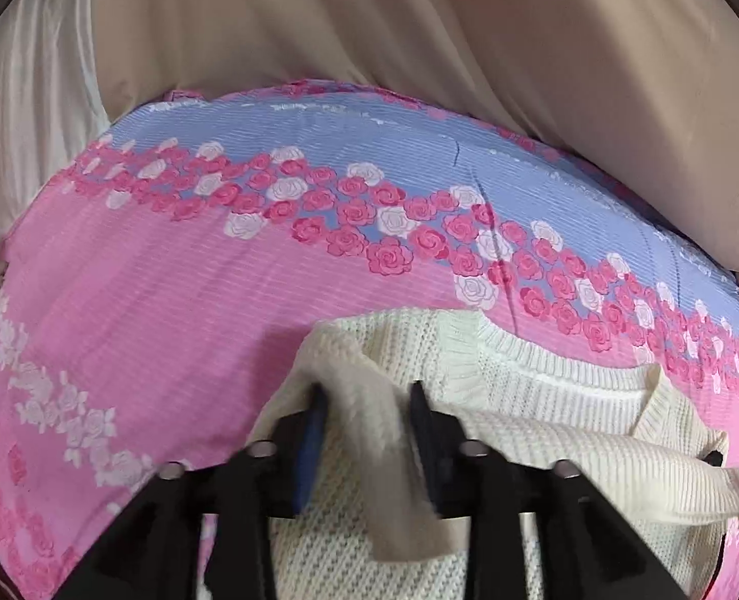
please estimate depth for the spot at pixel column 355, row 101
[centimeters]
Around 41.5 cm.

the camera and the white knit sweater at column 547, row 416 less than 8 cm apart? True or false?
False.

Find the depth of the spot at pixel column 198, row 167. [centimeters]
Around 29.5 cm.

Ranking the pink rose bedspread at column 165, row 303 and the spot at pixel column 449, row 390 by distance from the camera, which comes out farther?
The pink rose bedspread at column 165, row 303.

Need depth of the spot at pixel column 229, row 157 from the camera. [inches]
Around 12.0 in.

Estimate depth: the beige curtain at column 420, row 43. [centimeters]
Around 32.9 cm.

